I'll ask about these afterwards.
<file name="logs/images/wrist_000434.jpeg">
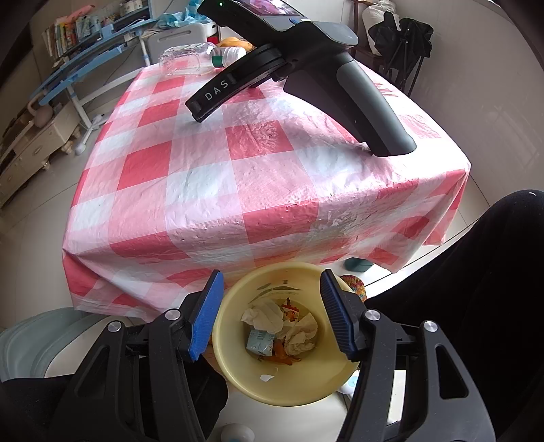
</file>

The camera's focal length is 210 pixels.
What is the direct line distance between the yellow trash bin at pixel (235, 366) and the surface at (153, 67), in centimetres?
roughly 64.7 cm
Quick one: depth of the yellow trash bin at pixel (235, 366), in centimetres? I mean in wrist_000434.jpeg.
roughly 26.1 cm
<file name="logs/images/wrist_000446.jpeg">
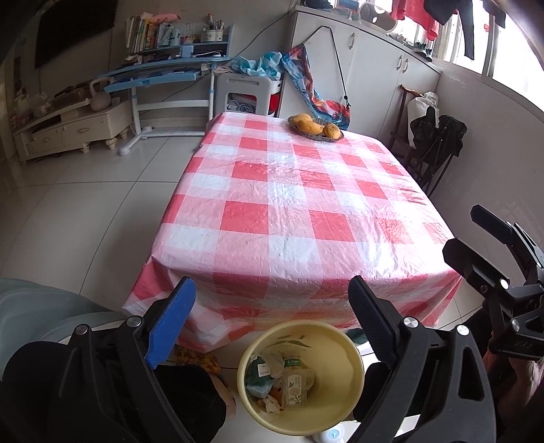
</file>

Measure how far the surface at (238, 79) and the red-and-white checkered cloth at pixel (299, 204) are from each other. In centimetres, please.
roughly 115.2 cm
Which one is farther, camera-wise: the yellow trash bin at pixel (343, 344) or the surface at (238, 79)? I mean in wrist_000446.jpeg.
the surface at (238, 79)
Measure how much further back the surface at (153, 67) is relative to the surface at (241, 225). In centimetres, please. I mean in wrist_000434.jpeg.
roughly 19.5 cm
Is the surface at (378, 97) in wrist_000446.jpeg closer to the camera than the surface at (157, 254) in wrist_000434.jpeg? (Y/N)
N
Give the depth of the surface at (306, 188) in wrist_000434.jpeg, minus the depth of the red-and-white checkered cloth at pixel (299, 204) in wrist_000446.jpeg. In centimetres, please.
-14.0 cm
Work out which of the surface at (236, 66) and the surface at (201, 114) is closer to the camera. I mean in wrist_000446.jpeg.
the surface at (236, 66)
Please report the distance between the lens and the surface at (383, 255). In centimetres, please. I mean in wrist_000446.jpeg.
roughly 24.7 cm
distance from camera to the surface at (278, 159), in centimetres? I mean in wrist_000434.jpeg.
roughly 17.4 cm
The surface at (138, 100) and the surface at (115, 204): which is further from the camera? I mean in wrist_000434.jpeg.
the surface at (138, 100)
